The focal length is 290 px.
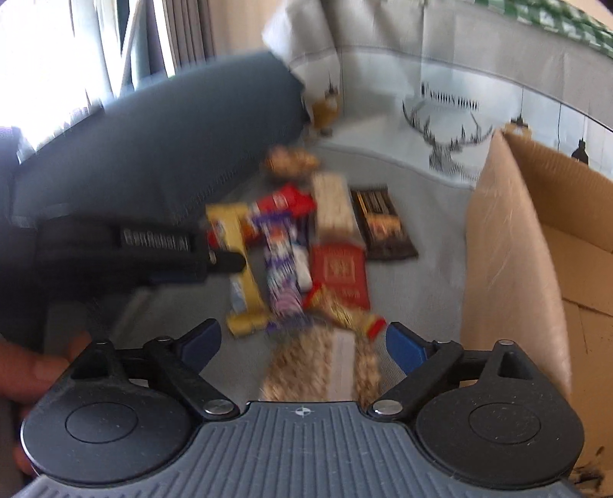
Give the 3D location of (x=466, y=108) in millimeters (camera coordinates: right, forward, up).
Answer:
(325, 449, 295)

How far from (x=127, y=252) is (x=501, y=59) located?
0.651m

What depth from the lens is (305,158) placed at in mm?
365

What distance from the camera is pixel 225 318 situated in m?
0.242

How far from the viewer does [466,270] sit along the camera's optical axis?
272mm

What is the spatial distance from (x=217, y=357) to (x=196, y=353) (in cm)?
13.3

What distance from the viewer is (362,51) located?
0.449 meters

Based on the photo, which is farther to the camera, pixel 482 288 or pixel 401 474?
pixel 482 288

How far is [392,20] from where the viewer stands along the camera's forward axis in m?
0.404

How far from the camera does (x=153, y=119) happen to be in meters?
0.236

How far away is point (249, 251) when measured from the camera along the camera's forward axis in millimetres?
298

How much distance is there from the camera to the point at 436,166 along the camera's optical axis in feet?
1.399

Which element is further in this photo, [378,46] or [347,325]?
[378,46]

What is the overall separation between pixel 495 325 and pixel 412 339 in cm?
10.1

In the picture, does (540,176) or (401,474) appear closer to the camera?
(401,474)

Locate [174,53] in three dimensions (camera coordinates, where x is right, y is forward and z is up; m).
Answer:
(-0.340, 0.557, 0.537)

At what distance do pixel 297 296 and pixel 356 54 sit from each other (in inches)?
19.58

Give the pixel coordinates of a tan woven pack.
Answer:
[322, 368]
